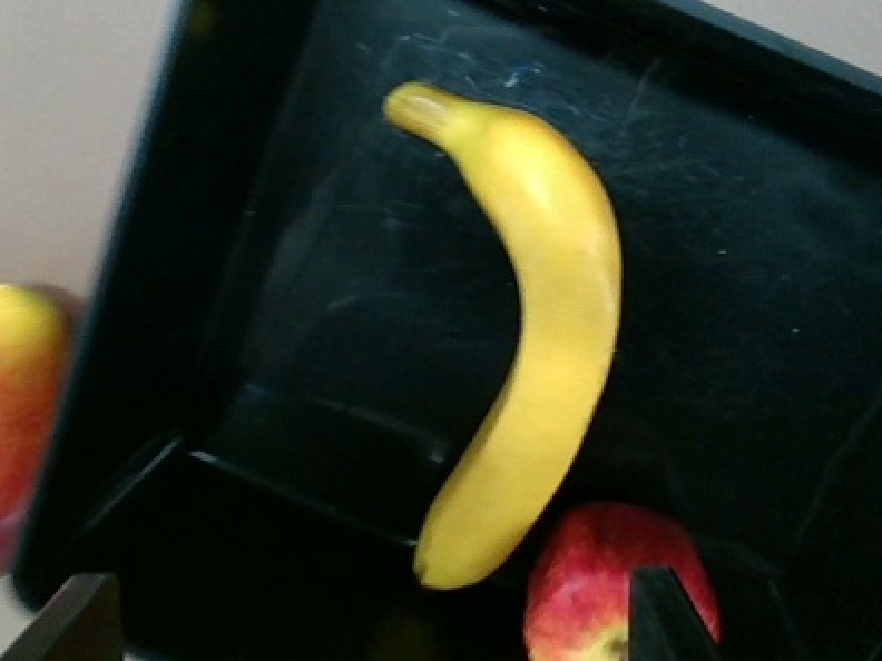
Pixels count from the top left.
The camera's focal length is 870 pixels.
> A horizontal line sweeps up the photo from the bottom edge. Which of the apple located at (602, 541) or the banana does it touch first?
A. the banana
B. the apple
B. the apple
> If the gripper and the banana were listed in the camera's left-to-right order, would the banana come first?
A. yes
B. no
B. no
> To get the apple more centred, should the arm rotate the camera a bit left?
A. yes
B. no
B. no
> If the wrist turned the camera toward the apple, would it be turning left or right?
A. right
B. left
A. right
